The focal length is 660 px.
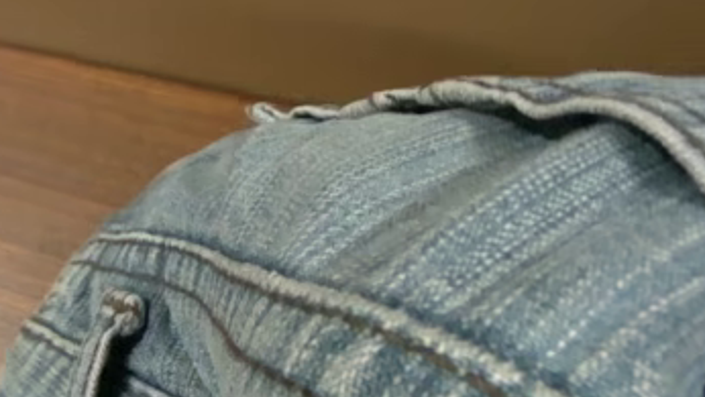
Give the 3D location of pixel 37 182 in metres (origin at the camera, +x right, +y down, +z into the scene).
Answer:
(-0.196, -0.010, 0.402)

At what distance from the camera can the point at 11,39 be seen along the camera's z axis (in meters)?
0.452

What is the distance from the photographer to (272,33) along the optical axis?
37.1 centimetres

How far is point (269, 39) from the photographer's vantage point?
37.7cm

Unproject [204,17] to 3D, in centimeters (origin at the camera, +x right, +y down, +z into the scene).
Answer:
(-8.4, -10.3, 37.2)

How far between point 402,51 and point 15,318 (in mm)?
258

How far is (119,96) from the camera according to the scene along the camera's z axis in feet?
1.427

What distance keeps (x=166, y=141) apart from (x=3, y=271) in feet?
0.402

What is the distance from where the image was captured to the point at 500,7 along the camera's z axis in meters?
0.309

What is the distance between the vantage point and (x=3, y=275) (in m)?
0.371

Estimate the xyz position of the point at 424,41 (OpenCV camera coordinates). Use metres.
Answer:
(0.037, -0.081, 0.343)

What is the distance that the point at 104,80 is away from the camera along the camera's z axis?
442 millimetres

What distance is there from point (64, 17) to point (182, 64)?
7.9cm

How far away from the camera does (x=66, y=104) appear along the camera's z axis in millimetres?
432

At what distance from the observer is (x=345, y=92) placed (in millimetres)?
405

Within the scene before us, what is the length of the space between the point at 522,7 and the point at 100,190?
0.867 ft
